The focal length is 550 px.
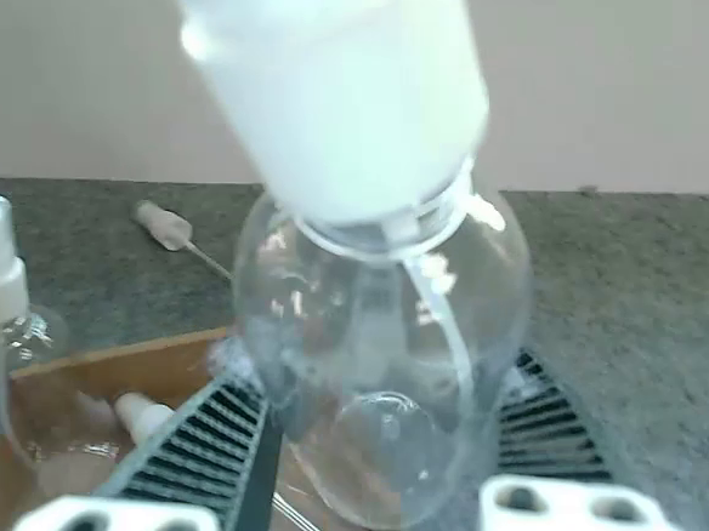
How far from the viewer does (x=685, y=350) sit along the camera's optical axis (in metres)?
0.327

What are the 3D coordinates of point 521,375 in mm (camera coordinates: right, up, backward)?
(31, -21, -104)

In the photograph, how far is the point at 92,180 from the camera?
428mm

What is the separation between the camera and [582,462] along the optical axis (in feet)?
0.281

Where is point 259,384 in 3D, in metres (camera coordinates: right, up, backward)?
(-0.019, -0.024, -0.109)

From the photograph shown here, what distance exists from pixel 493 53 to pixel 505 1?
3.3 cm

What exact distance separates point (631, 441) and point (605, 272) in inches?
4.99

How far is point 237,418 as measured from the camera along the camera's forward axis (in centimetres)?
10.3

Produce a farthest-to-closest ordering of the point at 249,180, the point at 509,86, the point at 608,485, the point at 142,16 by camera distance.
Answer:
1. the point at 249,180
2. the point at 509,86
3. the point at 142,16
4. the point at 608,485

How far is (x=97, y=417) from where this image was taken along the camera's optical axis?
0.276 meters

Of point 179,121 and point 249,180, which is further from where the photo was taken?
point 249,180

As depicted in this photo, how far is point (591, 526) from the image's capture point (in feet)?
0.239

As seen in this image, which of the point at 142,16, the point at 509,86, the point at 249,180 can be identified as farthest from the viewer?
the point at 249,180

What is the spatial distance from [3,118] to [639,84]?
17.38 inches

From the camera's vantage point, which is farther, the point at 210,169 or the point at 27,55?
the point at 210,169

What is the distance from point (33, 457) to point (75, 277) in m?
0.131

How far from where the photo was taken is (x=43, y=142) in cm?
39.1

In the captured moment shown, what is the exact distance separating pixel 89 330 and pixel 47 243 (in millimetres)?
93

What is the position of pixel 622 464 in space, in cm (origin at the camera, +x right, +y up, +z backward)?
(4.0, -3.0, -8.4)

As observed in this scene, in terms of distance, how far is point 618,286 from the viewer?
36.3 centimetres

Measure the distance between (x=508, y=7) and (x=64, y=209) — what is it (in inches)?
13.30

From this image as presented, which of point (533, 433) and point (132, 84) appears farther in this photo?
point (132, 84)

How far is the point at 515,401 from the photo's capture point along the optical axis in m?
0.100
